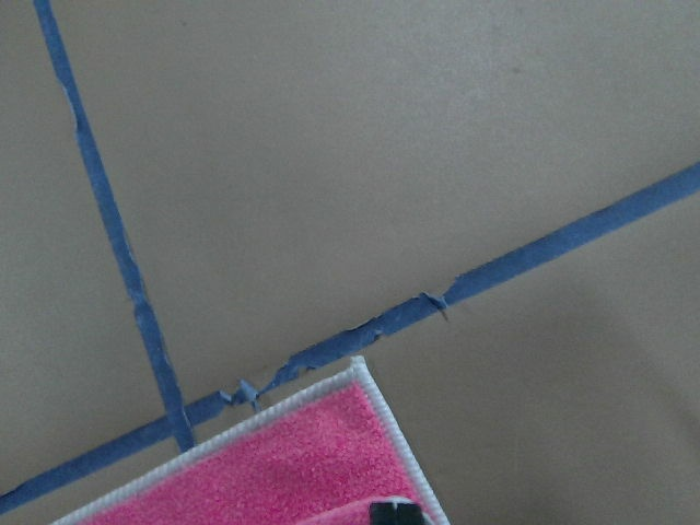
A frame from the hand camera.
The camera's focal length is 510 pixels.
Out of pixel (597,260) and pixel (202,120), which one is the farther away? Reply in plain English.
Of pixel (597,260) and pixel (202,120), the camera is farther from pixel (202,120).

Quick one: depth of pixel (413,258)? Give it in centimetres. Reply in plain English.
Along the camera's viewing axis, pixel (413,258) is 22.2 cm out.

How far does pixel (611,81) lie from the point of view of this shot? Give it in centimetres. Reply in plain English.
Pixel (611,81) appears at a camera distance of 21.5 cm.

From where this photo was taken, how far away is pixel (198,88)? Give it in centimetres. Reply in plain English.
Pixel (198,88) lies at roughly 26.3 cm from the camera.

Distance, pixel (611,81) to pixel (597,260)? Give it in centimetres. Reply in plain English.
Measured in 3D, the distance from pixel (611,81) to pixel (597,260) is 7.8 cm.

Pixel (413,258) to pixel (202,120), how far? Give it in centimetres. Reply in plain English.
Going straight from pixel (413,258) to pixel (202,120) covers 13.1 cm.

